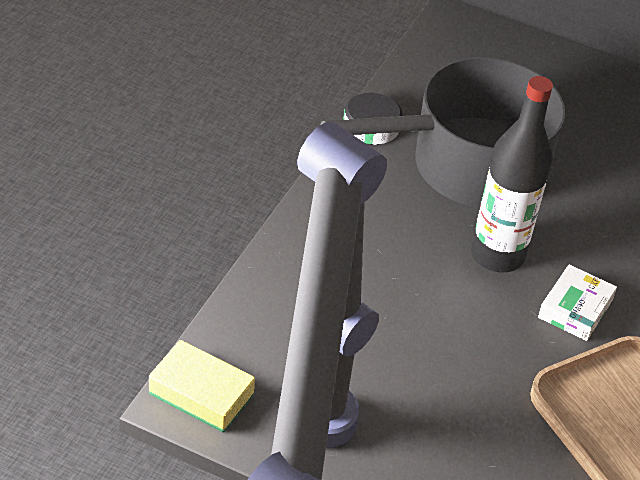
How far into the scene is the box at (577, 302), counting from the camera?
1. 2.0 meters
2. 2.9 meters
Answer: 1. 2.0 meters
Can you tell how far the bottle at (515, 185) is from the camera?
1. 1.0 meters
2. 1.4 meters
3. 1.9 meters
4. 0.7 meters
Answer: 3. 1.9 meters
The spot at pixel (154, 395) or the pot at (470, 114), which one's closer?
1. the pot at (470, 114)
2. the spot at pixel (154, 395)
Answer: 2. the spot at pixel (154, 395)
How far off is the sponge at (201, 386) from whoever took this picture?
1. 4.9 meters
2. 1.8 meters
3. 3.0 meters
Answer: 2. 1.8 meters
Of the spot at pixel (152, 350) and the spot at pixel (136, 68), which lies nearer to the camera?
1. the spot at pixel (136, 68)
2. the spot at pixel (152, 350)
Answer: 2. the spot at pixel (152, 350)
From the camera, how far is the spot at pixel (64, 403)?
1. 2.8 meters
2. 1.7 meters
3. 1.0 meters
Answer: 1. 2.8 meters
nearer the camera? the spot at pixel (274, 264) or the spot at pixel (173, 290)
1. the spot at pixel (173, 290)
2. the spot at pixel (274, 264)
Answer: 2. the spot at pixel (274, 264)
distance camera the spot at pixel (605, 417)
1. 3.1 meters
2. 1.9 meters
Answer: 2. 1.9 meters
